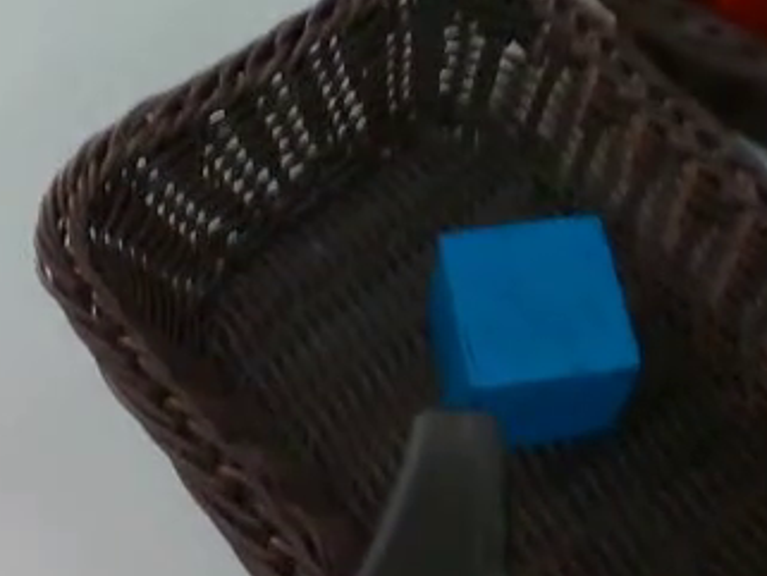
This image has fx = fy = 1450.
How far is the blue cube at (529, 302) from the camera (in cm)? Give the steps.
Physical size ≈ 6.6 cm
Opposite edges: (518, 225), (549, 440)
Apparent size = √((549 - 518)² + (440 - 225)²) = 217 px
Depth = focal length × physical size / apparent size = 1450 × 6.6 / 217 = 44.1 cm
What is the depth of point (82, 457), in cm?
45.6
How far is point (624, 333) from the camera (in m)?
0.41
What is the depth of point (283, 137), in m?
0.48
